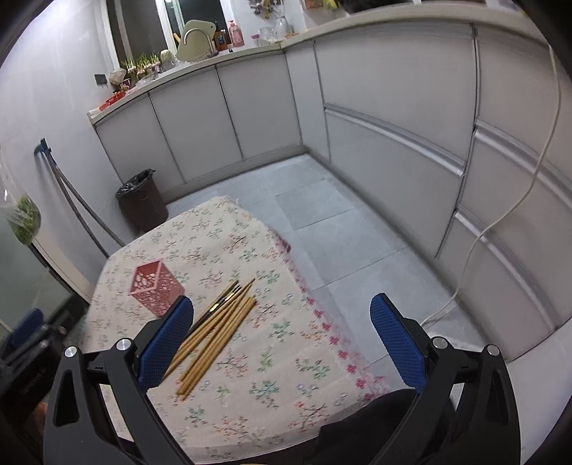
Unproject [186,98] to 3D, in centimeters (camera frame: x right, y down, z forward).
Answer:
(-54.1, -77.9, 97.7)

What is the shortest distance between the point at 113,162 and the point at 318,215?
1280mm

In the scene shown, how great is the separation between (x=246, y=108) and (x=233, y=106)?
0.083 meters

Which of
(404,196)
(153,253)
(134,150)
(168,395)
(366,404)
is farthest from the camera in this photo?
(134,150)

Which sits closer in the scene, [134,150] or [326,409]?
[326,409]

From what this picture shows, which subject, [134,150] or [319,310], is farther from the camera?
[134,150]

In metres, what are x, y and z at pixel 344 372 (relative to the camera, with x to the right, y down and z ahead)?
(0.094, 0.204, 0.276)

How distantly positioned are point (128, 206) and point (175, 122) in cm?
55.6

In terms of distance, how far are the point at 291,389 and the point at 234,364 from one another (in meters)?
0.106

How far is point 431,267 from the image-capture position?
65.0cm

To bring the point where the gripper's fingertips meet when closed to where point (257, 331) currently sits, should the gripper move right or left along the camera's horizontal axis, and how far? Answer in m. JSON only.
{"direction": "left", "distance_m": 0.044}

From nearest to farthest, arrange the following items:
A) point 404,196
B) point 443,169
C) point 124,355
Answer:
point 124,355, point 443,169, point 404,196

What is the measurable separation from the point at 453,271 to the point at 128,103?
5.467 feet

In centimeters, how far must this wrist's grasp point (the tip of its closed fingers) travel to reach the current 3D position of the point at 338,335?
25.8

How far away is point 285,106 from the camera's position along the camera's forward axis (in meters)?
1.194

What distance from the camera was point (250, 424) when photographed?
9.39 inches

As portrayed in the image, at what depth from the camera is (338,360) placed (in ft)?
0.957

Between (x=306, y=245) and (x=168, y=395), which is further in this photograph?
(x=306, y=245)

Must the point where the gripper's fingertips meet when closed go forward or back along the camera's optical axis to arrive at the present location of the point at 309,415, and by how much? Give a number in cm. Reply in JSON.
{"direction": "forward", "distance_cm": 10.9}

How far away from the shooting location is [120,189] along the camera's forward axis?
1.042 meters

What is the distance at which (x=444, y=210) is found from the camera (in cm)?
47.9

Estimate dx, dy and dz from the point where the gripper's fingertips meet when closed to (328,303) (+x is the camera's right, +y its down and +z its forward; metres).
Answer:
(0.142, 0.172, 0.529)

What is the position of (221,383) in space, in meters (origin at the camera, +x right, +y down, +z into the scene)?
(-0.101, 0.243, 0.295)

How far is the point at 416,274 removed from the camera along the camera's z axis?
2.133 feet

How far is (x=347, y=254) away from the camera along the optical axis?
2.550 ft

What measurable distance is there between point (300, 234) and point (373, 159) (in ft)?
1.370

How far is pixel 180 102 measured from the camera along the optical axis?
98.4 cm
